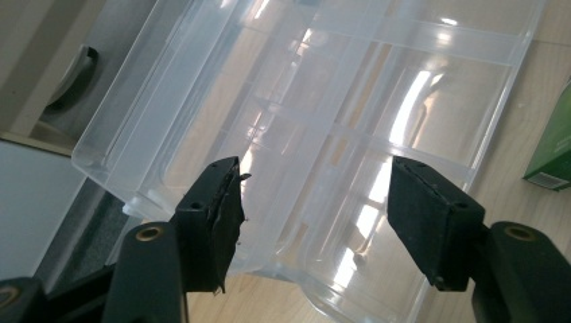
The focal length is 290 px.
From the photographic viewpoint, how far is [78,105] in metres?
1.51

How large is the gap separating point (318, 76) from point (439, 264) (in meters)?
0.33

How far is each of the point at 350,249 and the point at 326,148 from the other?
0.380 feet

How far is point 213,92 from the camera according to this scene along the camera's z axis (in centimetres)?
43.1

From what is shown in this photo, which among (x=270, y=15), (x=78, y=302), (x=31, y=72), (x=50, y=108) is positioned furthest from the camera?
(x=50, y=108)

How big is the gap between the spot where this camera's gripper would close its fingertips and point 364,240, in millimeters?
216

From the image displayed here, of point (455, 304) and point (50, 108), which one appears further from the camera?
point (50, 108)

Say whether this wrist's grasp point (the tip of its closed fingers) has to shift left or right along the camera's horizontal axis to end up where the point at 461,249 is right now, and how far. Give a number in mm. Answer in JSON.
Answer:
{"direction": "right", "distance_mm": 34}

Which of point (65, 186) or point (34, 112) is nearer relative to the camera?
point (34, 112)

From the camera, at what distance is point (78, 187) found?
1247 millimetres

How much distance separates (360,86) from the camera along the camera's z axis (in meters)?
0.35

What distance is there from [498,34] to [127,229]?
4.322ft

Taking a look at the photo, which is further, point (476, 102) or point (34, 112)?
point (34, 112)

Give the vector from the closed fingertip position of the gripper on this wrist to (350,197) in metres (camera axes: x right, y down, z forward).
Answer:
(0.061, 0.032, 0.206)

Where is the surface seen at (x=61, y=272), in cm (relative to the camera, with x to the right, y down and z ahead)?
(-97.2, 48.4, 125.3)

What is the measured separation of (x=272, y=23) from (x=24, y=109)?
1.08m

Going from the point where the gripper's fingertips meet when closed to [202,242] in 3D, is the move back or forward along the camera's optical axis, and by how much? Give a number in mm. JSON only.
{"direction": "back", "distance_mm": 41}

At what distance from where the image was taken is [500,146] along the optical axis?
281 mm

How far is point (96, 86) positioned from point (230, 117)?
4.771 ft

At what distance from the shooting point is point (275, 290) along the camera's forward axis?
1.057 ft

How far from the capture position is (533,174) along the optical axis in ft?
0.82

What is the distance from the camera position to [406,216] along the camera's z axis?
93mm

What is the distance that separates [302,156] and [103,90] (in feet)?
4.94

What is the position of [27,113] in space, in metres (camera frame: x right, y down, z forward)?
(-0.920, -0.168, 1.033)

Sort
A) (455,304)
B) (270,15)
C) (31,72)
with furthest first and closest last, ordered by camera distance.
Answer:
(31,72), (270,15), (455,304)

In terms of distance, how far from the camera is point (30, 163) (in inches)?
41.92

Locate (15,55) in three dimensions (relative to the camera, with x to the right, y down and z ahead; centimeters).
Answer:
(-89.1, -34.6, 95.7)
